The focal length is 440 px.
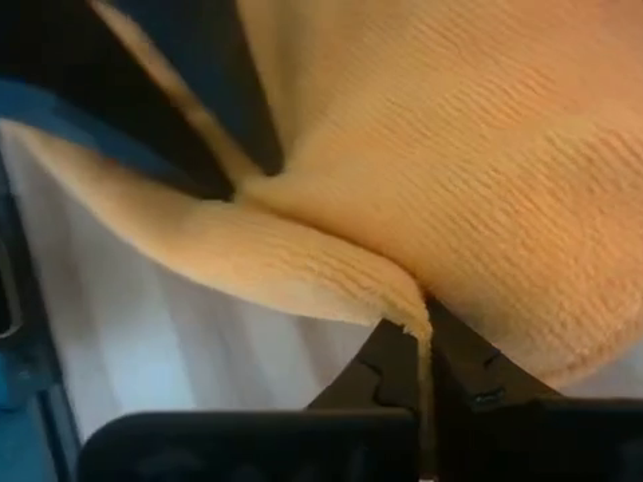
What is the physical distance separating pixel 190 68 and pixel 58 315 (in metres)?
0.12

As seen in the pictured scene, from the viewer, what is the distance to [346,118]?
13.1 cm

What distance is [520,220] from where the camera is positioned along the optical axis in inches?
4.04

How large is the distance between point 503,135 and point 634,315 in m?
0.06

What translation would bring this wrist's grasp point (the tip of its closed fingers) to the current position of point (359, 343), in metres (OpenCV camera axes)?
(-0.009, 0.012, 0.026)

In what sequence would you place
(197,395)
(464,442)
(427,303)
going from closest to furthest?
(464,442)
(427,303)
(197,395)

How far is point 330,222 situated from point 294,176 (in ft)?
0.07

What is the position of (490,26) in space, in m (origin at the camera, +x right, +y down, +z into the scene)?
(0.047, -0.060, 0.116)

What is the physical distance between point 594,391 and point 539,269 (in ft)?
0.12

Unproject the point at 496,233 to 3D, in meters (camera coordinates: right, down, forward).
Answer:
(0.043, -0.002, 0.103)

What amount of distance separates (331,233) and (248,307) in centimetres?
4.9

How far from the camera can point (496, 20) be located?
11.6 cm

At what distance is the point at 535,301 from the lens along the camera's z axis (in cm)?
10.1

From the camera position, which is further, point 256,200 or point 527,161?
point 256,200

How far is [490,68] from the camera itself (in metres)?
0.12

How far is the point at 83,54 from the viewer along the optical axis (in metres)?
0.11

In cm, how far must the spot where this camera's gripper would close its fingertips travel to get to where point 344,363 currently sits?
3.6

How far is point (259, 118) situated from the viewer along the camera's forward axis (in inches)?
4.99

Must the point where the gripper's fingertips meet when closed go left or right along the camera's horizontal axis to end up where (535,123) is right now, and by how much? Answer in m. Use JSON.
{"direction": "right", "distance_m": 0.034}

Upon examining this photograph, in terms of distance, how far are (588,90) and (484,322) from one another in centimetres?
6.6

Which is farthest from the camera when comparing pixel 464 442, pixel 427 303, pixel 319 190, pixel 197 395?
pixel 197 395

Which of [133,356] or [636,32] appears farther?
[133,356]

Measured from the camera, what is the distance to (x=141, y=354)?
0.548 feet

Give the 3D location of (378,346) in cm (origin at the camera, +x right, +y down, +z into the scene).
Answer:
(1.0, 1.9, 7.8)

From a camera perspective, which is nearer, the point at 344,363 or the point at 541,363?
the point at 541,363

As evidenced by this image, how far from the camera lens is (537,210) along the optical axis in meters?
0.10

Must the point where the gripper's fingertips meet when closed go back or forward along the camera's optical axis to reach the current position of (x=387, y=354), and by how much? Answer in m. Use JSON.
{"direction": "back", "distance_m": 0.033}
